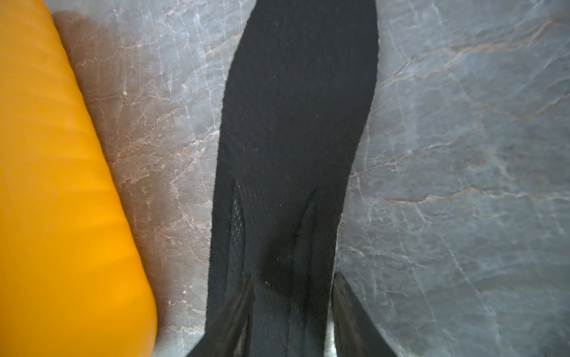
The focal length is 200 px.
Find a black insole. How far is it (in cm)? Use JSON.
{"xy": [296, 123], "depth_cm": 9.4}
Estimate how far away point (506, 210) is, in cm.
7.7
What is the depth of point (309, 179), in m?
0.092
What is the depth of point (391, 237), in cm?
8.9
